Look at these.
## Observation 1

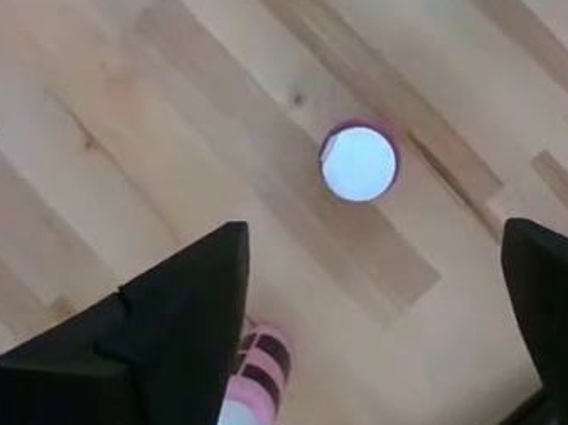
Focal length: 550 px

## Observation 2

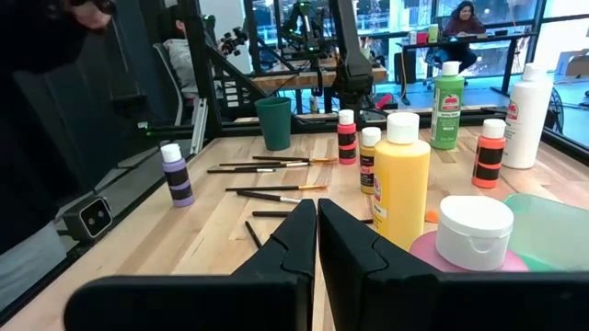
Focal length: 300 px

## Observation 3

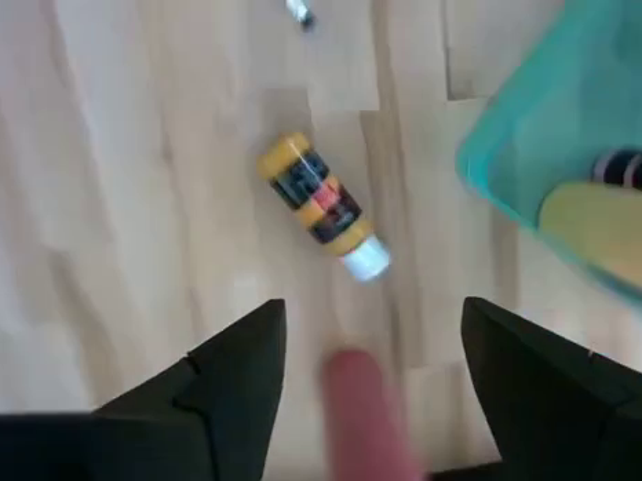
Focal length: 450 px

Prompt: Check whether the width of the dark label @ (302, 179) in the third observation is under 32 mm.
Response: Yep

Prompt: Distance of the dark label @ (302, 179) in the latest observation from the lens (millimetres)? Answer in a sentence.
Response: It's roughly 254 mm from the lens.

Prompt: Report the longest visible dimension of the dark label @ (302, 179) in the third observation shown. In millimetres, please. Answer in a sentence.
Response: I'd put the dark label @ (302, 179) in the third observation shown at 31 mm.

